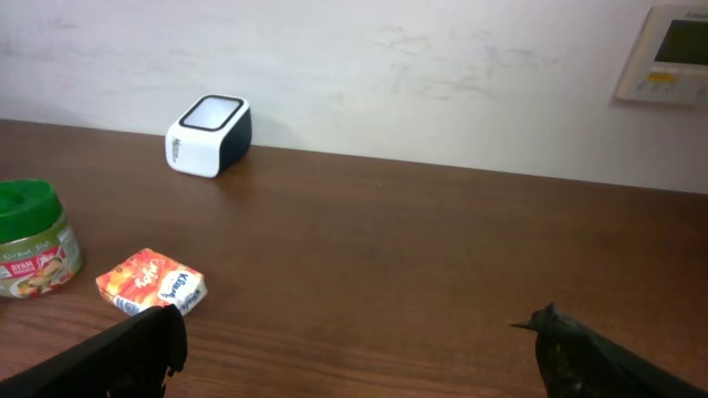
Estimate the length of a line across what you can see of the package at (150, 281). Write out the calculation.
True size: about 8.9 cm
Edge pixels: (96, 281), (204, 281)
Size in pixels = 204 - 96 = 108 px
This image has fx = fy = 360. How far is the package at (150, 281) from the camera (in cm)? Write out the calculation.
Distance from the camera = focal length * true size / size in pixels = 360 * 8.9 / 108 = 29.7 cm
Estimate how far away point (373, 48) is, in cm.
54.2
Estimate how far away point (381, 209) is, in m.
0.479
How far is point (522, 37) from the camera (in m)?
0.510
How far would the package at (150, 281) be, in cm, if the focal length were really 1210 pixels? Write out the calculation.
Distance from the camera = focal length * true size / size in pixels = 1210 * 8.9 / 108 = 99.7 cm
